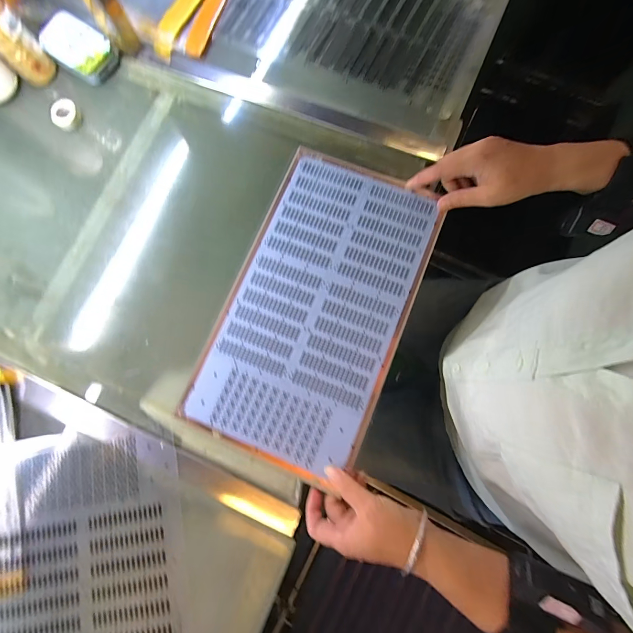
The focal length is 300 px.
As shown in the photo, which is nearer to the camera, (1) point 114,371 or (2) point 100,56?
(1) point 114,371

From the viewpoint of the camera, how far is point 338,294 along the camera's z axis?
15.35 inches

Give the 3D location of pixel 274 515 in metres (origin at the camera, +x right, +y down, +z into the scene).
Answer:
(-0.048, 0.227, 0.349)

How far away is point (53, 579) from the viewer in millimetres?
337

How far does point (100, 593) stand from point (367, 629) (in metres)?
0.510

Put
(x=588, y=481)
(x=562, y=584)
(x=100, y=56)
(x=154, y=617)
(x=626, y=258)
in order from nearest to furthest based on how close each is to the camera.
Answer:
1. (x=588, y=481)
2. (x=626, y=258)
3. (x=562, y=584)
4. (x=154, y=617)
5. (x=100, y=56)

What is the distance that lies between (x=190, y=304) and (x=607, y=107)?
1.586 meters

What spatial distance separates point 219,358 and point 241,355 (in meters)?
0.027

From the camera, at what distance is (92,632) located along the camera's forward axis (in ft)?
1.070

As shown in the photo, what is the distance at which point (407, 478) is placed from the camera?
0.452 metres

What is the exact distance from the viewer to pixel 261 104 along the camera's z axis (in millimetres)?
444

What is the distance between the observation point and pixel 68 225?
0.430 metres

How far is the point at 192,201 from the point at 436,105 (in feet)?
1.247

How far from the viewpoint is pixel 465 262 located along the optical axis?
2.924 ft

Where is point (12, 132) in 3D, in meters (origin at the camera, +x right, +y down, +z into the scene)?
(-0.481, -0.290, 0.481)

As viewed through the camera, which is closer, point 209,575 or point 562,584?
point 562,584

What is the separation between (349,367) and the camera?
0.372 m

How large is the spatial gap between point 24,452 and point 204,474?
0.213 m

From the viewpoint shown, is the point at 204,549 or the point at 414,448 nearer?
the point at 204,549

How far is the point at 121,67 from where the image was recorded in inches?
18.09

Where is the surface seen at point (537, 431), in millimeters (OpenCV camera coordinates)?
(156, 81, 216)

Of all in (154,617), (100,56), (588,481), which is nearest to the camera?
(588,481)

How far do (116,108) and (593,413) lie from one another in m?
0.666
